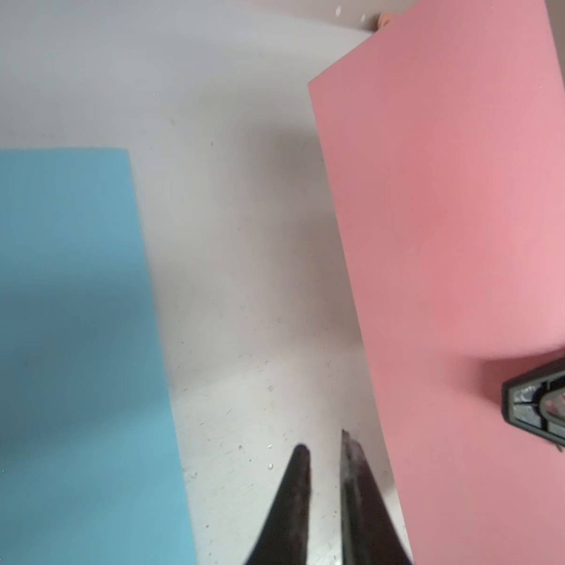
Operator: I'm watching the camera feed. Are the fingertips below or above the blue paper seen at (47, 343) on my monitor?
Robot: below
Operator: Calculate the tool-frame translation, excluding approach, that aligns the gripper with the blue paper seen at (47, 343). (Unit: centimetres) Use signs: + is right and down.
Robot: (-16.9, 3.3)
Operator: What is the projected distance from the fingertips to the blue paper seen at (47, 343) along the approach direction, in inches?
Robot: 3.6
